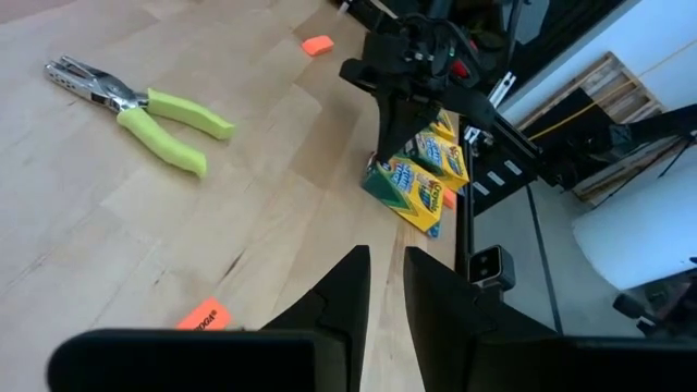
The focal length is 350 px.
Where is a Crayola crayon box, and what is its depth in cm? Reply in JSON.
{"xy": [405, 186], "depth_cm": 41.6}
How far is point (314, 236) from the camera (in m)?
0.328
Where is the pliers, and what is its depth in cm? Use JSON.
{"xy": [83, 80], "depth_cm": 26.3}
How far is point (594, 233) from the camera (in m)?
3.080
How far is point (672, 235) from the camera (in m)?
2.649
